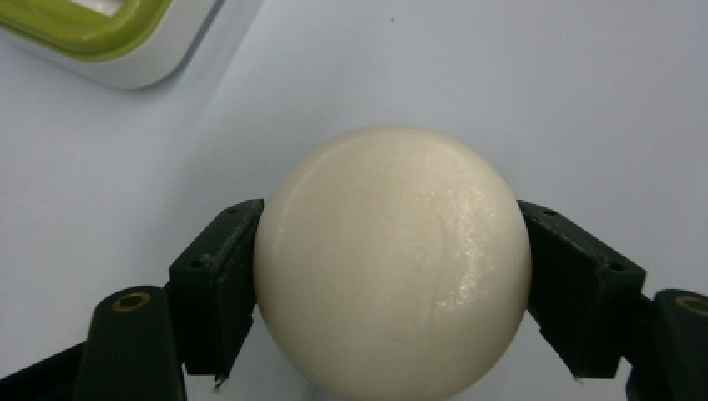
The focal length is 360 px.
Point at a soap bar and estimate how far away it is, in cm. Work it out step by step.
Location: (391, 263)
Endpoints: (254, 263), (530, 263)
Span in pixels = 530 - 254 = 276 px
Real span ~ 6.0 cm
Depth = focal length * real span / span in pixels = 360 * 6.0 / 276 = 7.8 cm
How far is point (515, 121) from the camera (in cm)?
14.4
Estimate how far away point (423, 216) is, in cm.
7.5
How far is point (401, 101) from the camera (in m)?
0.146
